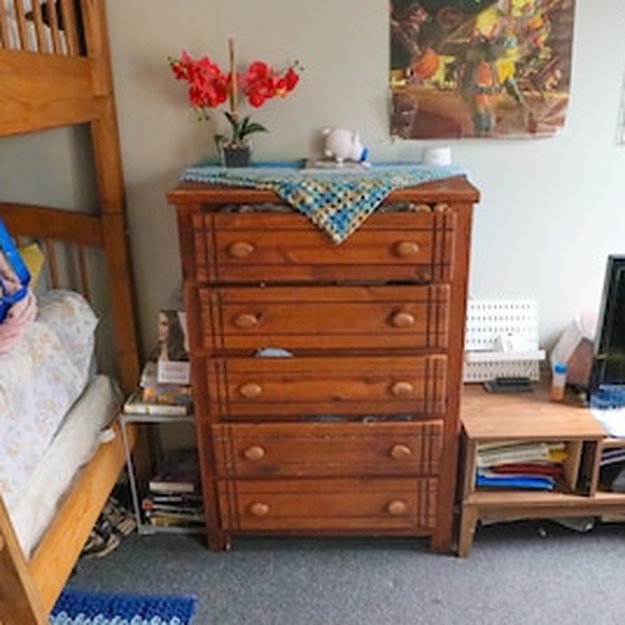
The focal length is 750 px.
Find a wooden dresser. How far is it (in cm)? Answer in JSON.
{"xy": [327, 360], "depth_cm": 204.0}
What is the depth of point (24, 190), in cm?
241.6
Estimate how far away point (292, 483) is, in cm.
219.2
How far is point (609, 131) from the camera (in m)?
2.371
